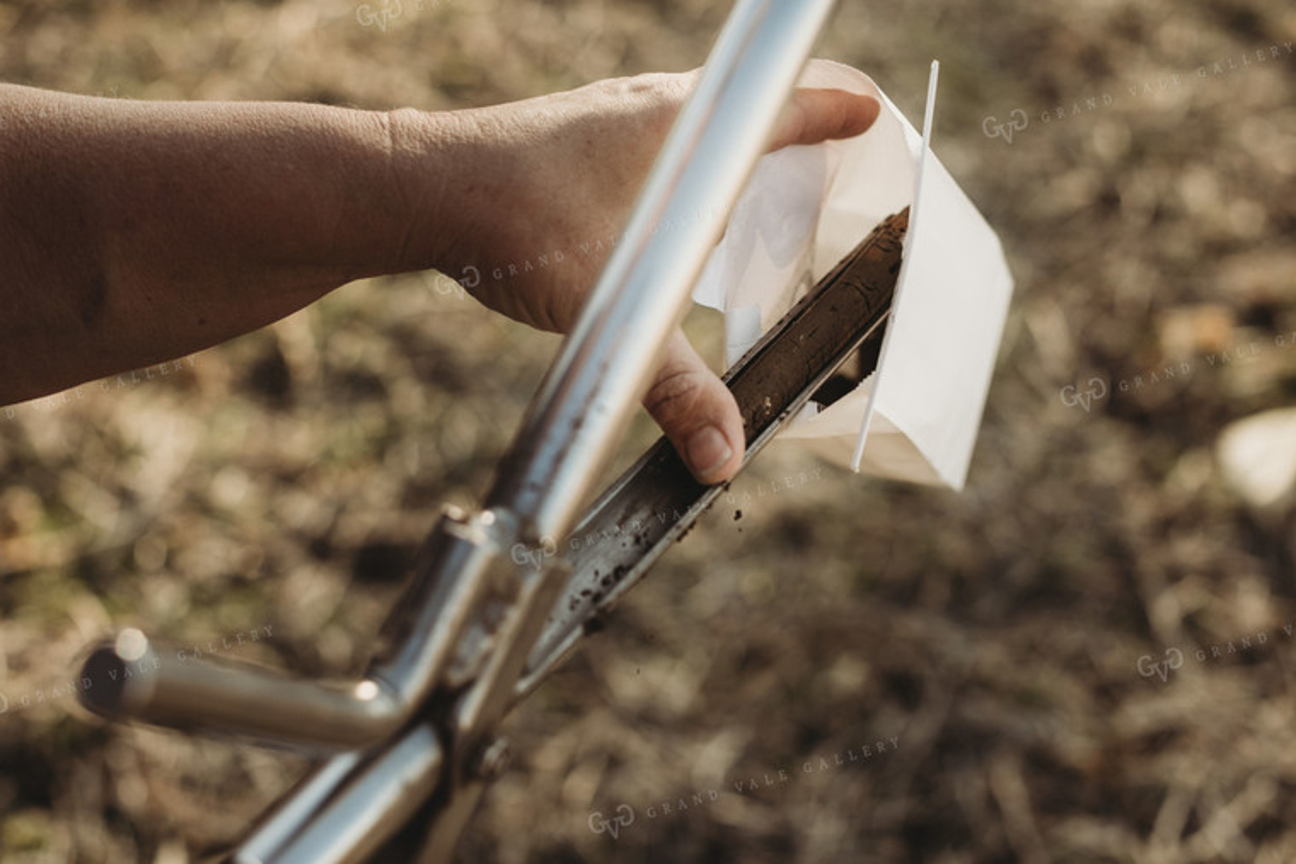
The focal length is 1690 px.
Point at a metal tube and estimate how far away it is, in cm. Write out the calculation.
Pixel: (231, 696)
Opposite edges: (84, 675), (398, 720)
Size in pixels = √((398 − 84)² + (720 − 675)²) = 317 px
Real size ≈ 10.0 cm
Depth = focal length × real size / size in pixels = 1690 × 10.0 / 317 = 53.3 cm
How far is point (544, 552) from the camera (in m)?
0.61
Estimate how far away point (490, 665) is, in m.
0.60
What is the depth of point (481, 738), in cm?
60.4
